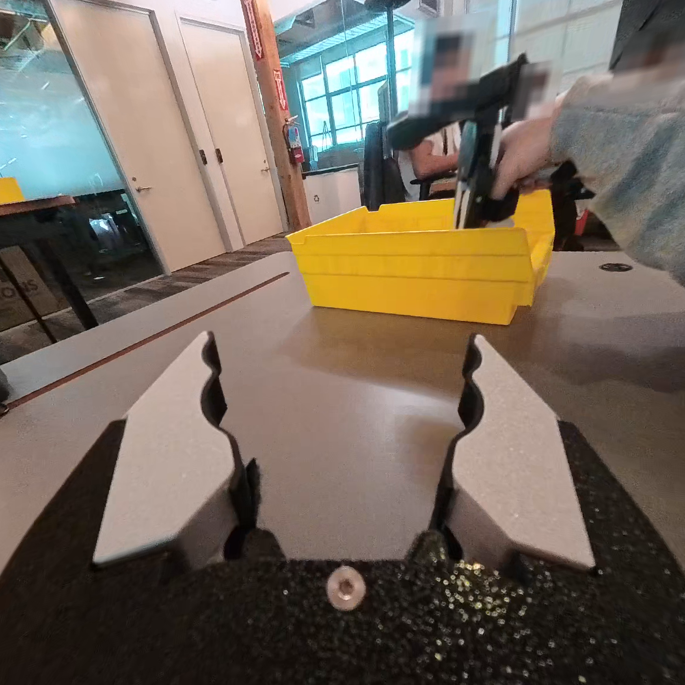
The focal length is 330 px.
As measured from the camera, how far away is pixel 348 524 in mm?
178

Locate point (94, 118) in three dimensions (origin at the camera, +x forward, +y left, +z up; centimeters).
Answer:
(324.0, 235.4, 211.3)

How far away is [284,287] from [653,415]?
50.7cm

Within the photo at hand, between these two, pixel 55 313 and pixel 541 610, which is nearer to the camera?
pixel 541 610

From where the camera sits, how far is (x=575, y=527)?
0.060 metres

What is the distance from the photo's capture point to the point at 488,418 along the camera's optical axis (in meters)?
0.085

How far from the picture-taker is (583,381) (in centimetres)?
25.5

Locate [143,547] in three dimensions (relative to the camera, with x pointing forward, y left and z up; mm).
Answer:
(56, 35, -37)

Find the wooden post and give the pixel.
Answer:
(269, 93)

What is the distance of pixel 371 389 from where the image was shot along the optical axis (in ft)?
0.944

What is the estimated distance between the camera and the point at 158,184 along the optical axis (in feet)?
12.345

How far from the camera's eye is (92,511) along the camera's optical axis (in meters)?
0.062

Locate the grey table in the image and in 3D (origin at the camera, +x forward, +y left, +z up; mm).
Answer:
[332,414], at (264, 8, -60)

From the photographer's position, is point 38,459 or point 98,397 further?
point 98,397

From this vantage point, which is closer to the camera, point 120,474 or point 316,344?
point 120,474

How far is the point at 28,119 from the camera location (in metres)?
2.893

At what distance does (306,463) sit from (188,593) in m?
0.182

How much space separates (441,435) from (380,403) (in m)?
0.059

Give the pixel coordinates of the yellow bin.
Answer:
(412,275)

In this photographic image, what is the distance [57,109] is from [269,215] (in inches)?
97.94
